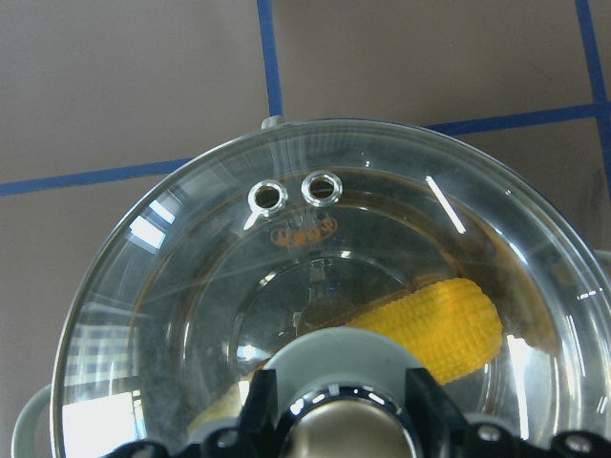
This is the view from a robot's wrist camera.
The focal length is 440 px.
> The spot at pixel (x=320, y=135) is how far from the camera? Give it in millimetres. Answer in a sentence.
Looking through the camera, the spot at pixel (x=320, y=135) is about 214 millimeters away.
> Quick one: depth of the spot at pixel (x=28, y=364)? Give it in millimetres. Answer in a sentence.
The estimated depth of the spot at pixel (x=28, y=364) from the camera is 328 millimeters.
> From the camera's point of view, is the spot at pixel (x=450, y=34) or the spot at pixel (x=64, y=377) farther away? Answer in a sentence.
Depth comparison of the spot at pixel (x=64, y=377) and the spot at pixel (x=450, y=34): the farther is the spot at pixel (x=450, y=34).
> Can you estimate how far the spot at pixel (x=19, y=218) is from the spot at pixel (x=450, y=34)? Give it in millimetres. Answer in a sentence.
Between the spot at pixel (x=450, y=34) and the spot at pixel (x=19, y=218), the distance is 357 millimeters.
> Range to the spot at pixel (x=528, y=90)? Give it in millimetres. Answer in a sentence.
Along the camera's viewing axis, the spot at pixel (x=528, y=90) is 327 millimeters out.
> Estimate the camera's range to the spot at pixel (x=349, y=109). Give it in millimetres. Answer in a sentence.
The estimated depth of the spot at pixel (x=349, y=109) from the camera is 332 millimeters.
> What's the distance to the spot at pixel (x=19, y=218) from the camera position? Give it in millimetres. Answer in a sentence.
The spot at pixel (x=19, y=218) sits 337 millimeters from the camera.
